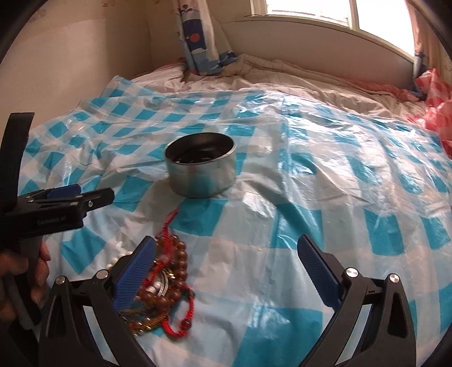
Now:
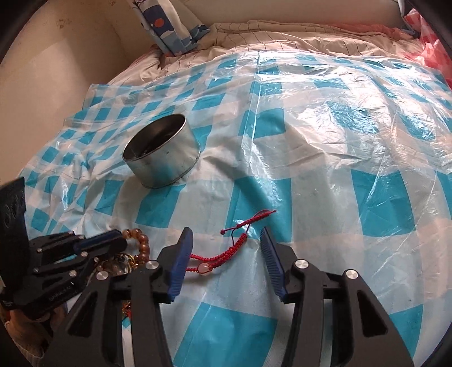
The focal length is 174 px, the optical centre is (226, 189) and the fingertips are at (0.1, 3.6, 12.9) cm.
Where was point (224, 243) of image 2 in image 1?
[271, 254]
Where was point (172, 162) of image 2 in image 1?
[215, 177]
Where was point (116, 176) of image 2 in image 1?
[143, 175]
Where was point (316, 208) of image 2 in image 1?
[342, 232]
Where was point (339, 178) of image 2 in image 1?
[358, 213]
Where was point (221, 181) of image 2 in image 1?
[264, 204]
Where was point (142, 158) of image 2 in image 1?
[190, 165]
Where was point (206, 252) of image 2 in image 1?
[254, 260]
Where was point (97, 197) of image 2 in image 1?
[112, 190]
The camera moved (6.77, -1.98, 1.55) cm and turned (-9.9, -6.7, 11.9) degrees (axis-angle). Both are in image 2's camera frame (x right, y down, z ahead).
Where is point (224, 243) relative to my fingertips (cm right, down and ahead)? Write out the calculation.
Match in image 1: (271, 254)
Lens distortion: small
Corrected for the turn = (271, 254) rotated by (9.9, 6.7, -11.9) degrees = (300, 211)
Disparity in x = 300 - 224 = 76 px
Pixels from centre = 300 - 226 = 74 px
Depth = (focal length * move right - pixels from centre * move ahead) / disparity = (174 * 6.77 - 74 * 1.55) / 76 = (1177.98 - 114.7) / 76 = 1063.28 / 76 = 14.0 cm
Right of the camera = (x - centre x) * depth / focal length = (224 - 226) * 14.0 / 174 = -0.2 cm
Down from the camera = (y - centre y) * depth / focal length = (243 - 189) * 14.0 / 174 = 4.3 cm
Offset = (right, down, depth) - fingertips = (-0.2, 4.3, 14.0) - (0.1, 3.6, 12.9) = (-0.3, 0.7, 1.1) cm
Between the fingers? maybe
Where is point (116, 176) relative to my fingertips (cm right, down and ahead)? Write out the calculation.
Match in image 1: (143, 175)
Lens distortion: too large to triangulate
Depth by eye: about 23.0 cm
Right of the camera: about -17.0 cm
Down from the camera: about -2.0 cm
Offset = (right, down, depth) - fingertips = (-17.0, -2.0, 23.0) - (0.1, 3.6, 12.9) = (-17.1, -5.6, 10.1) cm
Between the fingers? no
